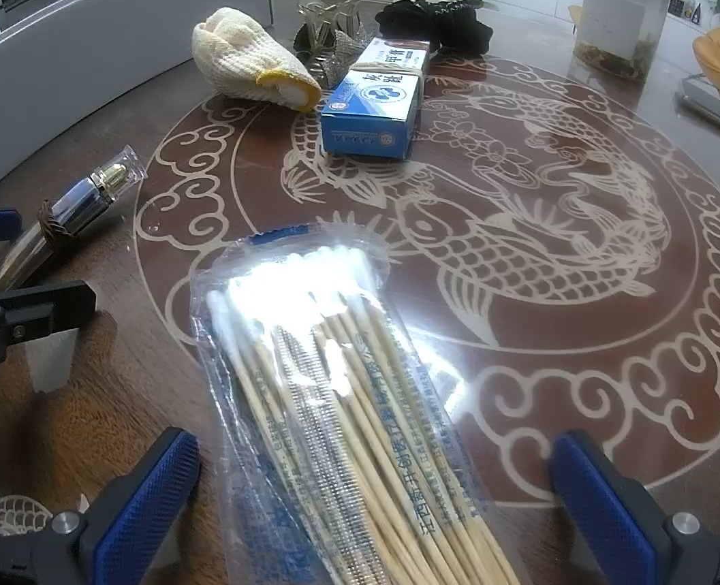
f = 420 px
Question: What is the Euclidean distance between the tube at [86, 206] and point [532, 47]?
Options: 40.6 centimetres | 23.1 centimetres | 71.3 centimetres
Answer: 40.6 centimetres

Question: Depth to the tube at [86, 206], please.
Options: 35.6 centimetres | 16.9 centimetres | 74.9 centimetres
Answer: 16.9 centimetres

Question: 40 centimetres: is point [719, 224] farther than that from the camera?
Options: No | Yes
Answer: No

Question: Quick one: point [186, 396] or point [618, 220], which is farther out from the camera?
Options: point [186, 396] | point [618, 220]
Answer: point [618, 220]

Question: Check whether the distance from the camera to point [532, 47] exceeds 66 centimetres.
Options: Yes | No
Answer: No

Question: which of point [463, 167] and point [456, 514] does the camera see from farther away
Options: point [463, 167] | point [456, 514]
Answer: point [463, 167]

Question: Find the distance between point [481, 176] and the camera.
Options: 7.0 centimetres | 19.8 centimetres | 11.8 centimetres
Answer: 19.8 centimetres

